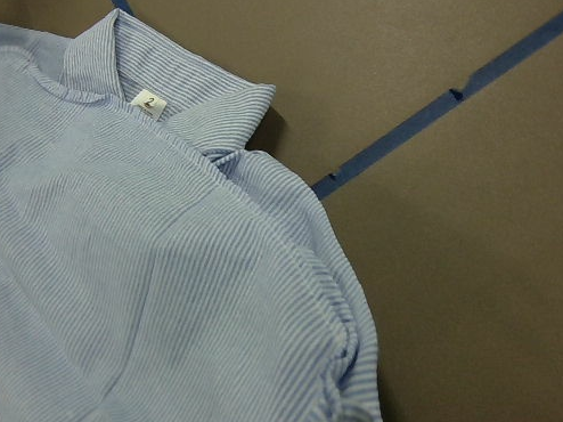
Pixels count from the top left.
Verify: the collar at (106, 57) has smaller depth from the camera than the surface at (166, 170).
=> no
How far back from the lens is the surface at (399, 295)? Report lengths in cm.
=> 24.1cm
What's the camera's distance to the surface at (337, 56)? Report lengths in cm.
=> 29.9cm
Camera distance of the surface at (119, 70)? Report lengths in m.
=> 0.353m
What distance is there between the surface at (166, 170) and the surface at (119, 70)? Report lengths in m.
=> 0.118m
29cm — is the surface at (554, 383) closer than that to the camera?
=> yes
